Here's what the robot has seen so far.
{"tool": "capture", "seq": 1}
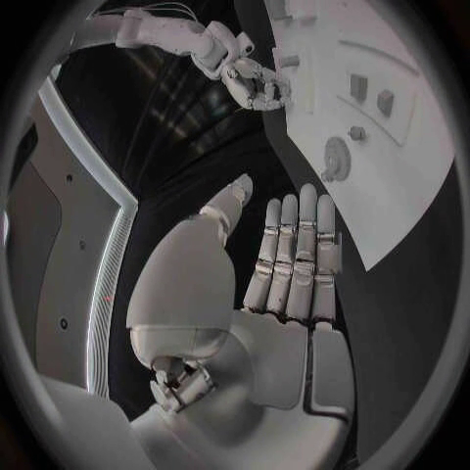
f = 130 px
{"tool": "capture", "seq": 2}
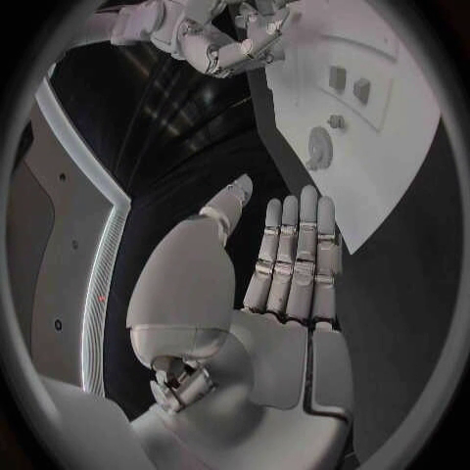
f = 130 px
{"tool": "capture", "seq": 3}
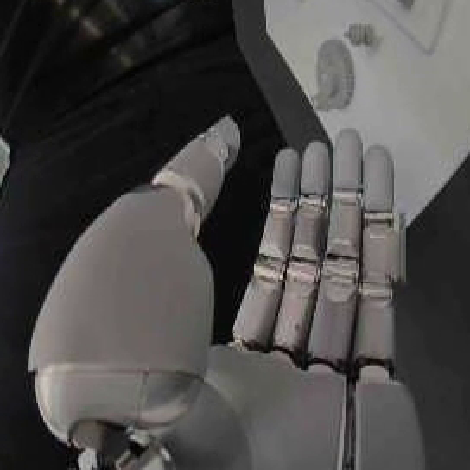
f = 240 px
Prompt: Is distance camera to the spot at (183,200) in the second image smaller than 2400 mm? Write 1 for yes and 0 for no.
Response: 1

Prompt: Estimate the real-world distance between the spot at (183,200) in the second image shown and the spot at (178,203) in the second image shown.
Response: Approximately 53 mm

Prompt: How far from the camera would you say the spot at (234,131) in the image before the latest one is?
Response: Approximately 1037 mm

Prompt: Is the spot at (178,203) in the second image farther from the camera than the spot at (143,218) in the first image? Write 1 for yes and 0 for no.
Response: 0

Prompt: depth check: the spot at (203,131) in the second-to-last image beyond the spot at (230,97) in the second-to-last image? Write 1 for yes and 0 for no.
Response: 1

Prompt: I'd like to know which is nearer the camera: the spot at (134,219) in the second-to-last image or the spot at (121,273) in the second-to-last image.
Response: The spot at (121,273) in the second-to-last image

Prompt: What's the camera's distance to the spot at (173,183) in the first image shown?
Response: Approximately 1294 mm

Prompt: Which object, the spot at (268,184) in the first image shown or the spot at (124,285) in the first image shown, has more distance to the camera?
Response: The spot at (124,285) in the first image shown

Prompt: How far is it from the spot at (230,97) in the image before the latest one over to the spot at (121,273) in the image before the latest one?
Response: Approximately 1639 mm

